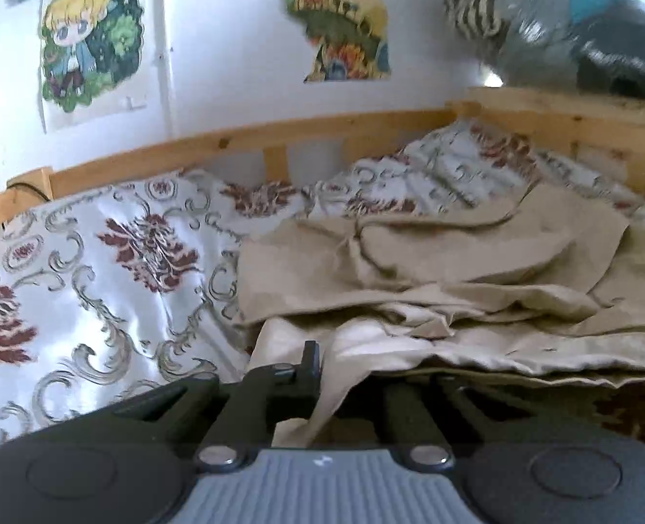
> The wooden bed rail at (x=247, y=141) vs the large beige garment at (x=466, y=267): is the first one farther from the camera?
Yep
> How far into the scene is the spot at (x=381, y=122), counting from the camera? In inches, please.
Around 31.1 inches
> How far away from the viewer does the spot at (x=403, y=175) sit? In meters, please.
Around 0.680 meters
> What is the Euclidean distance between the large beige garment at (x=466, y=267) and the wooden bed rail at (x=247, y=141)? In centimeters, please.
Around 52.4 centimeters
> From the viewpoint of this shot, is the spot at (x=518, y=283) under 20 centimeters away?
Nope
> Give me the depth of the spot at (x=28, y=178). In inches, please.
Around 20.8 inches
